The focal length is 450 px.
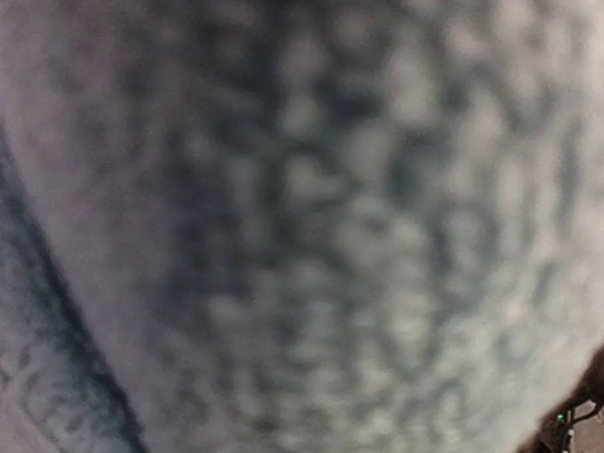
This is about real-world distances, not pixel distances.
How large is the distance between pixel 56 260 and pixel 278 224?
0.029m

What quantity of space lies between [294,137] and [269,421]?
33mm

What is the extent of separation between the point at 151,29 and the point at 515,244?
4.3 cm

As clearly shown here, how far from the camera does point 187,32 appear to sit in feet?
0.132

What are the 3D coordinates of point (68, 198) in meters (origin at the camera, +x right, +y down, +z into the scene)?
(-0.027, -0.003, 0.047)

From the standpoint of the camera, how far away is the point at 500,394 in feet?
0.166

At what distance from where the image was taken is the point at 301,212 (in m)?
0.044

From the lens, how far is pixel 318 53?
0.040 meters

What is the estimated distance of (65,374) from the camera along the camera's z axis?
5.2cm

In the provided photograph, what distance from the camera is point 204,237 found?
0.149 ft

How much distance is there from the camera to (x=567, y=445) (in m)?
0.412

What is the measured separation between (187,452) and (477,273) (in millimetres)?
42

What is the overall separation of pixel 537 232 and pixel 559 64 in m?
0.018

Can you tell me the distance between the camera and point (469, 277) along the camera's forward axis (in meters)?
0.045

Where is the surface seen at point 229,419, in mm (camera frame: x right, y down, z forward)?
(-9, 23, 50)

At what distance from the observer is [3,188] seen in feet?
0.163

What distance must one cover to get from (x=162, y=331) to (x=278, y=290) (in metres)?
0.015

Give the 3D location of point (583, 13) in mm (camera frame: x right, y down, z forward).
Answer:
(29, -22, 37)
